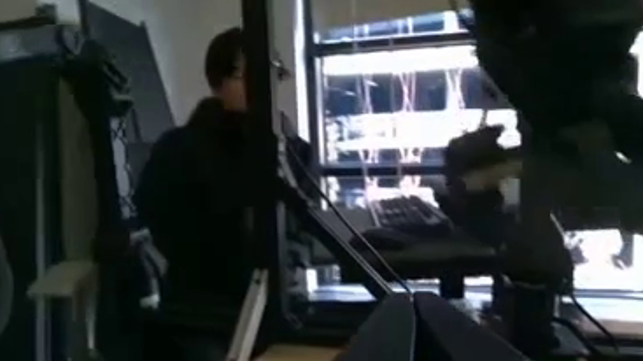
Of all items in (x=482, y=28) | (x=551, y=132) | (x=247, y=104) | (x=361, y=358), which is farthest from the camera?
(x=247, y=104)

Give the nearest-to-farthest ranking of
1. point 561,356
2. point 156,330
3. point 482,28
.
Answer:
point 482,28
point 561,356
point 156,330

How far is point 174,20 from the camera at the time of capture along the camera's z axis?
337.4cm

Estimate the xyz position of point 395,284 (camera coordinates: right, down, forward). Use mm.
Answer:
(111, 155, 833)

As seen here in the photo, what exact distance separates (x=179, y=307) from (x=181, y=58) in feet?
8.93

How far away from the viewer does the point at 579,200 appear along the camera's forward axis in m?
0.31

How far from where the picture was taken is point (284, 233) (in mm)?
798

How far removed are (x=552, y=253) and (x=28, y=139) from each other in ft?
7.87

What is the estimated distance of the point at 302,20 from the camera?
3672mm

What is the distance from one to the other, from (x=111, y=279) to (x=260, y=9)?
1.575 ft

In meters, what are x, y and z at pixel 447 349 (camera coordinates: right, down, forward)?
(0.018, 0.024, 0.077)

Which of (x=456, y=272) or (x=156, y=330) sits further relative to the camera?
(x=456, y=272)

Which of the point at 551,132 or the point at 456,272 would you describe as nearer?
the point at 551,132

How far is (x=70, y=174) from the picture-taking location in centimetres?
263.6

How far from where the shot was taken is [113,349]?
4.767ft

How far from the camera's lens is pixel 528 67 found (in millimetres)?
339

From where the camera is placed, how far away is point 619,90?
12.18 inches

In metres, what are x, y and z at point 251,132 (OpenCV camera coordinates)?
(-0.093, -0.064, 0.787)

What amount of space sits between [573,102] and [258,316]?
559 millimetres

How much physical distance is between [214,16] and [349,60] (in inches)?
33.65

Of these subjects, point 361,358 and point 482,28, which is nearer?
point 361,358

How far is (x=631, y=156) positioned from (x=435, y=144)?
327.0 cm

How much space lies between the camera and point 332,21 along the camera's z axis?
3613 mm
